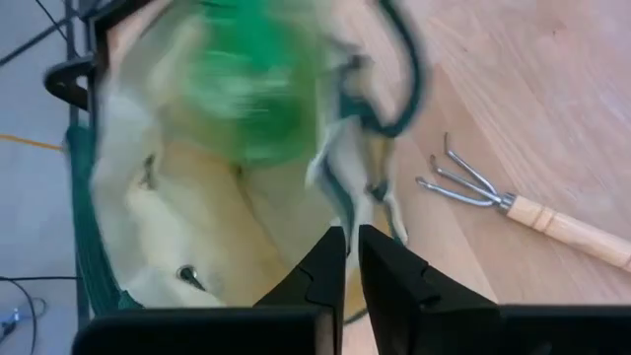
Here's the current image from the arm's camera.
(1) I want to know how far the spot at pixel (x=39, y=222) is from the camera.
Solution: Approximately 163.8 cm.
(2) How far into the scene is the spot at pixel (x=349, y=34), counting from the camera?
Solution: Depth: 31.1 cm.
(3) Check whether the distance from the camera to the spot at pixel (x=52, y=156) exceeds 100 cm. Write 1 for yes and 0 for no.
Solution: 1
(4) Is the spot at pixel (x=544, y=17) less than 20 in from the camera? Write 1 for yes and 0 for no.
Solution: 1
